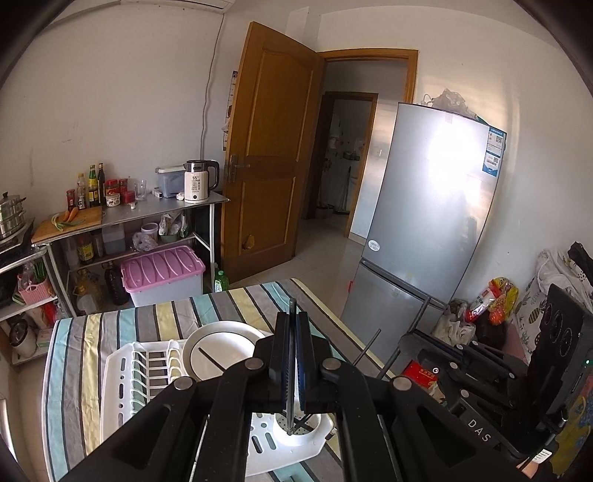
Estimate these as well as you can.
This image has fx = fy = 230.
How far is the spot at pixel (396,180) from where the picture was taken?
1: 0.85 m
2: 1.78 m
1
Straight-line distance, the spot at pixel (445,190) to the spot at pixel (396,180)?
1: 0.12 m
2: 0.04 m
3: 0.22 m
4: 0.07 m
3
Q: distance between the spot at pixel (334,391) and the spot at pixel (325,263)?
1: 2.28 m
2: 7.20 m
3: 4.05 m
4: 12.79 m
1
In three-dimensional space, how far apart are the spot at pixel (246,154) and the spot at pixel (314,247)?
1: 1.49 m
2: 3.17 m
1
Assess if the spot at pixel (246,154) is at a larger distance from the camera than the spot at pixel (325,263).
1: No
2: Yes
1
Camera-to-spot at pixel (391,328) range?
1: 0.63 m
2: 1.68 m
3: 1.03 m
3
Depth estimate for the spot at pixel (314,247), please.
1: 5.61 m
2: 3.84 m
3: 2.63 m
3
